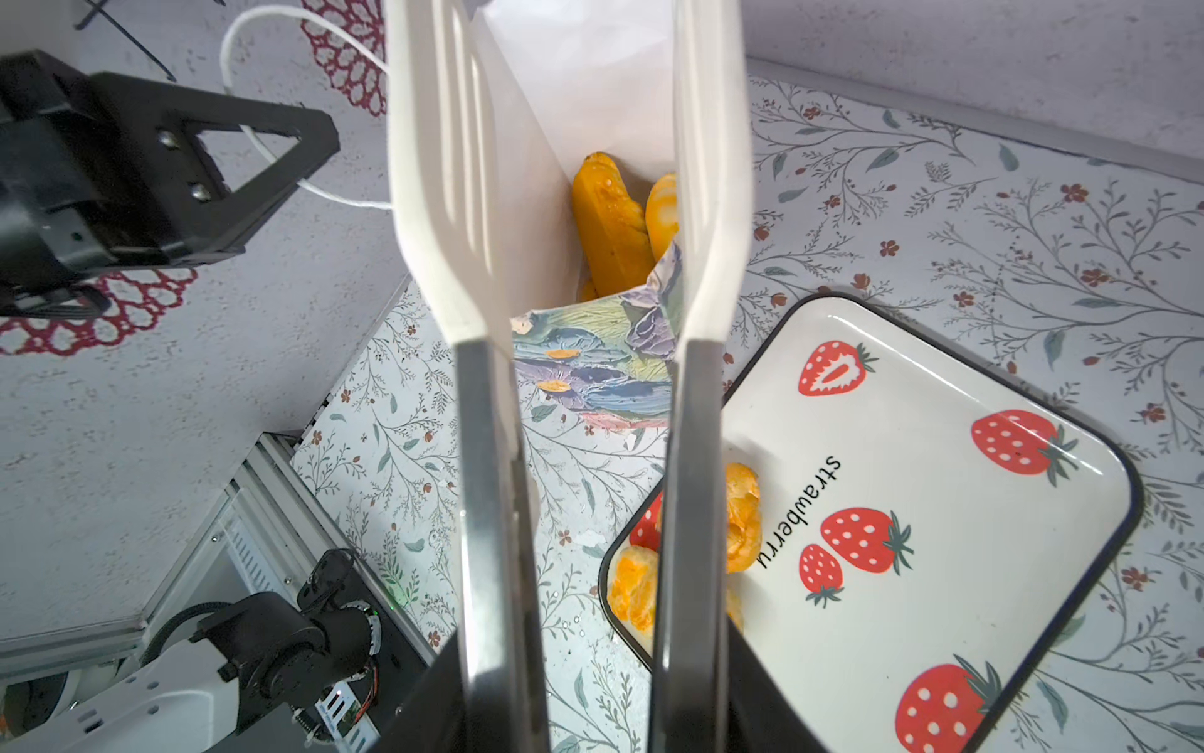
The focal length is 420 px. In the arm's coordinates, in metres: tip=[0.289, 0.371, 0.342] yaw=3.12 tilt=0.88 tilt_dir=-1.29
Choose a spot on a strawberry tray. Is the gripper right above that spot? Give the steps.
Strawberry tray: pixel (950, 511)
Going straight down, the gripper lands at: (592, 607)
Offset right in the picture ≈ 0.184 m
Offset up in the picture ≈ 0.030 m
Picture right, in the arm's axes = (cos(yaw), sin(yaw)) = (cos(3.12), sin(3.12)) = (-1.000, 0.022)
Picture up, in the arm's axes = (-sin(yaw), cos(yaw)) = (-0.022, -1.000)
Move = offset right × picture right + offset up × picture up = 0.184 × (-1.000, 0.022) + 0.030 × (-0.022, -1.000) = (-0.185, -0.026) m
Target = tip + move = (0.289, 0.371) + (-0.185, -0.026) = (0.104, 0.345) m
Length of the move = √((-0.185)² + (-0.026)²) = 0.187 m
Lined up (within 0.02 m)? 0.187 ≥ 0.02, so no
